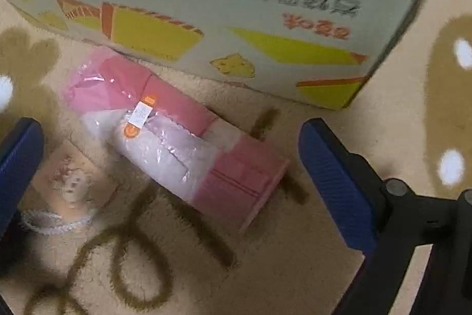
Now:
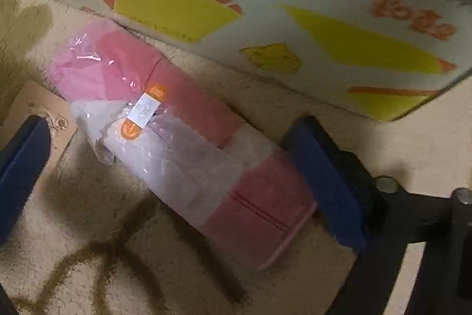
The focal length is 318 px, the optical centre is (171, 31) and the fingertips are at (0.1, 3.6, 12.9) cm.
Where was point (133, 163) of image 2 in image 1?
[135, 157]
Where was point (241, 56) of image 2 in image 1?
[212, 67]
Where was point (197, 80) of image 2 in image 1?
[181, 89]
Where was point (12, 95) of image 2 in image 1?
[31, 114]
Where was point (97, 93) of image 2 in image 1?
[103, 105]
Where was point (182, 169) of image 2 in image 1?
[173, 156]
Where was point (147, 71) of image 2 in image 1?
[141, 85]
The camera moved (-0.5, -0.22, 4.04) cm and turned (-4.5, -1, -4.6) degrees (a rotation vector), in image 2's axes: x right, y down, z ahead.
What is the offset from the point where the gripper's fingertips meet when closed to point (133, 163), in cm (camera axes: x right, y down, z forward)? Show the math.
Same point in image 1: (135, 157)
Lens distortion: small
With the camera's turn undone = (135, 157) rotated by (4.5, 1, 4.6) degrees = (133, 126)
Parallax in y = 126 − 163 = -37 px
Pixels from centre = 126 − 31 = 95 px
Depth = (focal length × move down − pixels from centre × move ahead) / parallax = (318 × (-0.22) − 95 × 4.04) / (-37) = (-69.96 − 383.8) / (-37) = -453.76 / (-37) = 12.3 cm
Right of the camera ≈ -1.6 cm
Down from the camera ≈ 5.5 cm
From the fingertips = (right, down, depth) − fingertips = (-1.6, 5.5, 12.3) − (0.1, 3.6, 12.9) = (-1.7, 1.9, -0.6) cm
Between the fingers? maybe
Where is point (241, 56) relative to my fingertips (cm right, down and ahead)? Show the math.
Same point in image 1: (212, 67)
Lens distortion: small
With the camera's turn undone = (212, 67) rotated by (4.5, 1, 4.6) degrees = (215, 45)
Parallax in x = 215 − 241 = -26 px
Pixels from centre = 215 − 171 = 44 px
Depth = (focal length × move right − pixels from centre × move ahead) / parallax = (318 × (-0.5) − 44 × 4.04) / (-26) = (-159 − 177.76) / (-26) = -336.76 / (-26) = 13.0 cm
Right of the camera = (x − centre x) × depth / focal length = (241 − 171) × 13.0 / 318 = 2.9 cm
Down from the camera = (y − centre y) × depth / focal length = (56 − 31) × 13.0 / 318 = 1.0 cm
From the fingertips = (right, down, depth) − fingertips = (2.9, 1.0, 13.0) − (0.1, 3.6, 12.9) = (2.8, -2.6, 0.1) cm
Between the fingers? no
